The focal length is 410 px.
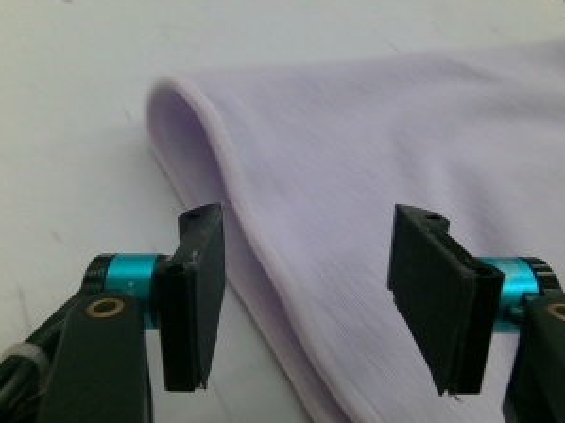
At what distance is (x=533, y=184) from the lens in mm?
215

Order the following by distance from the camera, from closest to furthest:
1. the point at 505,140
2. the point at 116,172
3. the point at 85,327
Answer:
the point at 85,327 < the point at 116,172 < the point at 505,140

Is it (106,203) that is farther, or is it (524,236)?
(524,236)

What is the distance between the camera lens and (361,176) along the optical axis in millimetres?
183

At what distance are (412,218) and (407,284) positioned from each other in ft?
0.05

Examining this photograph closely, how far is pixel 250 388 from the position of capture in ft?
0.37

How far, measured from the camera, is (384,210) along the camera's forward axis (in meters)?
0.17

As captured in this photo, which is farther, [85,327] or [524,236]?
[524,236]

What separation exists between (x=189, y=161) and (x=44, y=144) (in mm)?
54

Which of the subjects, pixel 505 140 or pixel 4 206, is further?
pixel 505 140

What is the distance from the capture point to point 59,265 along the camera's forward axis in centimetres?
12.1

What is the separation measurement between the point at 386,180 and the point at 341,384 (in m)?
0.10

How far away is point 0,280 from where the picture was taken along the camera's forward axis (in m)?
0.11

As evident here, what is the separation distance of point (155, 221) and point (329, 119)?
0.321ft

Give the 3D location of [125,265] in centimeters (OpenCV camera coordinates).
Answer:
(-3.0, 1.0, 7.8)

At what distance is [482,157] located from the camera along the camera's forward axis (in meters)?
0.22

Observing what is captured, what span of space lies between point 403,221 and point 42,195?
0.381 feet

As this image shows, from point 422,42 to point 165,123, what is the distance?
8.66 inches

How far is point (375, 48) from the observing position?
27.3 cm

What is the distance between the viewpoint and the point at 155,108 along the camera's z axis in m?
0.16

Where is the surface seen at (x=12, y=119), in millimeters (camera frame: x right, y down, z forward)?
(-104, -35, 154)

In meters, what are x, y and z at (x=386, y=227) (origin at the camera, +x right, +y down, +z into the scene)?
(0.042, 0.007, 0.168)

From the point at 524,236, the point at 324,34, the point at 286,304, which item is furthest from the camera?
the point at 324,34
